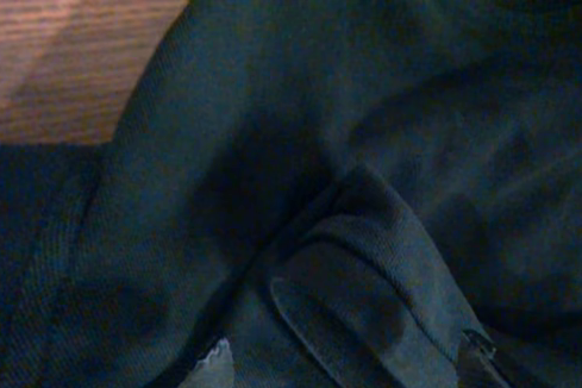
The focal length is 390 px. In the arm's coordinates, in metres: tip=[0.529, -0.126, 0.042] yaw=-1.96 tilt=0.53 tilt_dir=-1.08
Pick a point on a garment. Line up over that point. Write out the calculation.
Garment: pixel (445, 179)
Spot straight below the gripper: (297, 298)
Gap right in the image ≈ 0.058 m
Gap up in the image ≈ 0.044 m
Image right, in the arm's axes = (cos(yaw), sin(yaw)) = (cos(-1.96), sin(-1.96)) = (-0.379, -0.925)
Image up, in the arm's axes = (-sin(yaw), cos(yaw)) = (0.925, -0.379)
Move = gap right * image right + gap up * image up = 0.058 * (-0.379, -0.925) + 0.044 * (0.925, -0.379) = (0.019, -0.070) m
Goal = tip + move = (0.529, -0.126) + (0.019, -0.070) = (0.548, -0.196) m
Distance to move = sqrt(0.019^2 + (-0.070)^2) = 0.073 m
Already lined up (within 0.02 m)? 0.073 >= 0.02, so no
